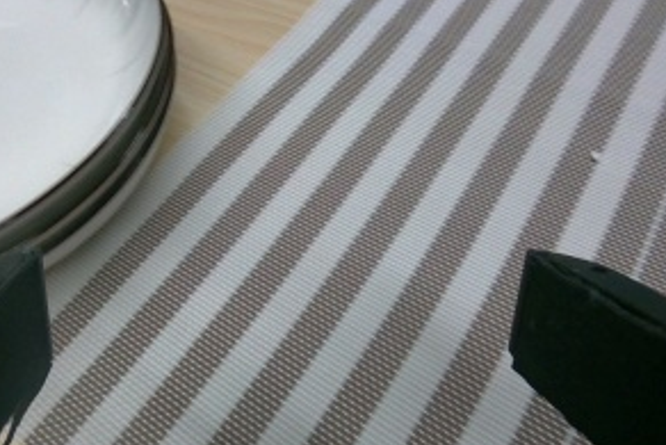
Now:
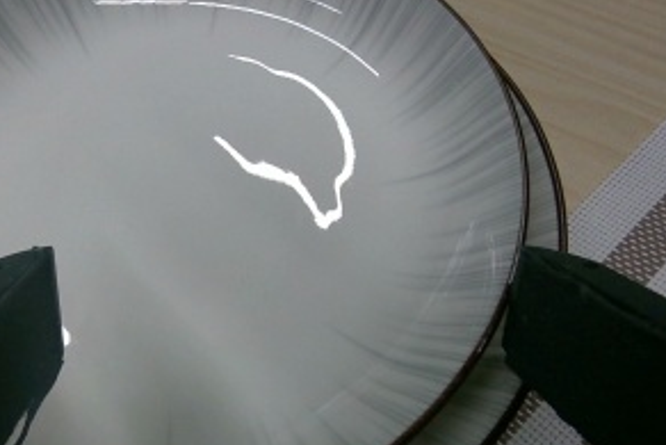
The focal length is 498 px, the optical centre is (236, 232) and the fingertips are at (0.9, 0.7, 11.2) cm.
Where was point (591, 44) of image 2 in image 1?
out of view
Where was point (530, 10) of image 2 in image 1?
out of view
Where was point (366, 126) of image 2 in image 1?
[97, 46]
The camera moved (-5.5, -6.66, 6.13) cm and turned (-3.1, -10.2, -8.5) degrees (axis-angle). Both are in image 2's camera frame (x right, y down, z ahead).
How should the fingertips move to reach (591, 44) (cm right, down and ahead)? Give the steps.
Same point in image 1: out of view, so can't triangulate
Estimated depth ~ 18.1 cm
Right of the camera ~ 13.1 cm
Down from the camera ~ -6.9 cm
Offset = (right, down, depth) - fingertips = (13.1, -6.9, 18.1) - (0.9, 0.7, 11.2) = (12.2, -7.6, 6.9) cm
Between the fingers? no
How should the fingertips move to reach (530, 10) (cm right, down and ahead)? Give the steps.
Same point in image 1: out of view, so can't triangulate
Estimated depth ~ 19.4 cm
Right of the camera ~ 11.6 cm
Down from the camera ~ -8.8 cm
Offset = (right, down, depth) - fingertips = (11.6, -8.8, 19.4) - (0.9, 0.7, 11.2) = (10.7, -9.5, 8.2) cm
Between the fingers? no
